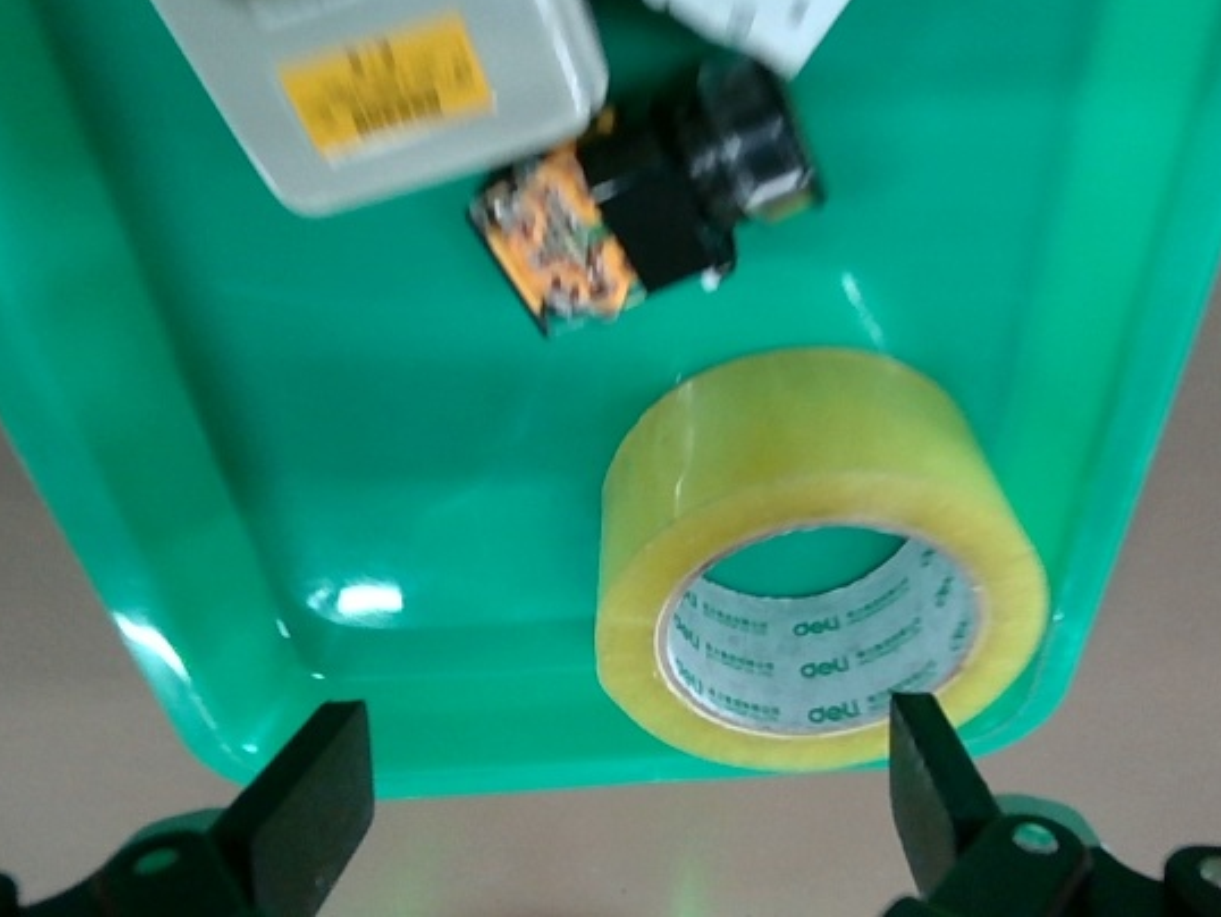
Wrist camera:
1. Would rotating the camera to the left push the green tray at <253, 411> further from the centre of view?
no
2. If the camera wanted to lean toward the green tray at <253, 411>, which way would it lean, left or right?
left
